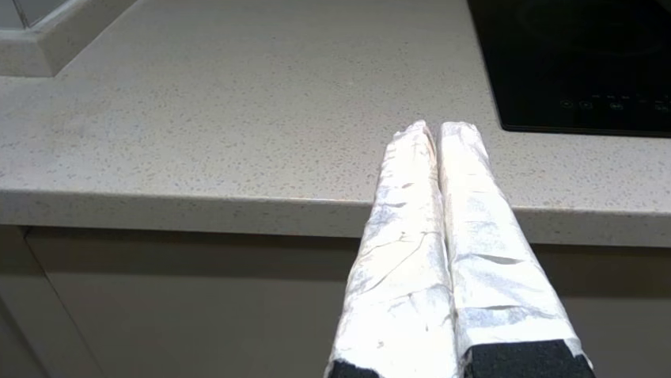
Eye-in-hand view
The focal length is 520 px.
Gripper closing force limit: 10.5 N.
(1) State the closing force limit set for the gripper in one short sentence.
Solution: The gripper's closing force limit is 10.5 N.
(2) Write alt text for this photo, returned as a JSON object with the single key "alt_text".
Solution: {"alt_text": "Two gripper fingers wrapped in shiny whitish material in front of a pale speckled kitchen counter, with part of a black cooktop at the upper right."}
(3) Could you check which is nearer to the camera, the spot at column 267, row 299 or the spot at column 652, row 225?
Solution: The spot at column 652, row 225, it seems.
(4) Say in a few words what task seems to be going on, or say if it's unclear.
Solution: Unclear; gripper closed and empty at a kitchen counter
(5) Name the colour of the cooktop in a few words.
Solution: Black
